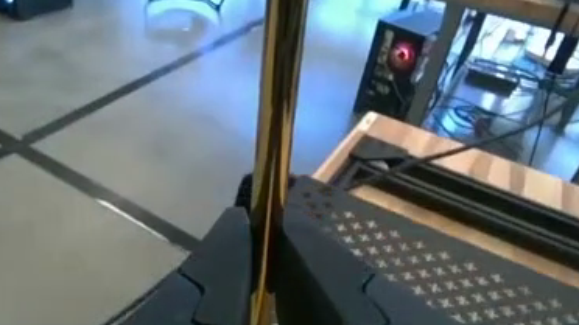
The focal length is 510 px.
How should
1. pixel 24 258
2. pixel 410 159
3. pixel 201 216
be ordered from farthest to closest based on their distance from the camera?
pixel 201 216, pixel 24 258, pixel 410 159

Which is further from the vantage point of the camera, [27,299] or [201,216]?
[201,216]

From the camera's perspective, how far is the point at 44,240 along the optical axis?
1.567 metres

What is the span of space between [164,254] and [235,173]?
1.820 ft

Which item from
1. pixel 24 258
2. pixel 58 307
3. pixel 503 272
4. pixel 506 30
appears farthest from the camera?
pixel 506 30

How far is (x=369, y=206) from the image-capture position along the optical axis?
0.372 m

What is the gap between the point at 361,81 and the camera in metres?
2.539

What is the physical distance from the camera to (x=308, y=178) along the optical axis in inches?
15.17

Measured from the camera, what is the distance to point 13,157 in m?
1.880

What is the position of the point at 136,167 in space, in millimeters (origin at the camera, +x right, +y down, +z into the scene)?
(-623, 19, 1982)

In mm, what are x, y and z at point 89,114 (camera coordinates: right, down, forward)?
(-935, -225, 2248)

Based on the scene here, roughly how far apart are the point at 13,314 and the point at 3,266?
0.196 meters

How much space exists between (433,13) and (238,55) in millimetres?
1154

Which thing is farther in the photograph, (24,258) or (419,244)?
(24,258)

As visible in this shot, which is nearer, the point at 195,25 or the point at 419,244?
the point at 419,244

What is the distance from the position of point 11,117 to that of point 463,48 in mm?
2283

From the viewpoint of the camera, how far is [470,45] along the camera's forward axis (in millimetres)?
2788

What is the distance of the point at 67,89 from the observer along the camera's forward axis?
2.409 metres

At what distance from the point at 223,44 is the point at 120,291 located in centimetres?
212.0

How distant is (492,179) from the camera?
69.3cm

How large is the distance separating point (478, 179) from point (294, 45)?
0.649 m

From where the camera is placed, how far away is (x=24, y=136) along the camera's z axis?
79.21 inches

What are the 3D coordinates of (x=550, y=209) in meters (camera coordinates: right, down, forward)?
(0.299, 0.054, 0.634)
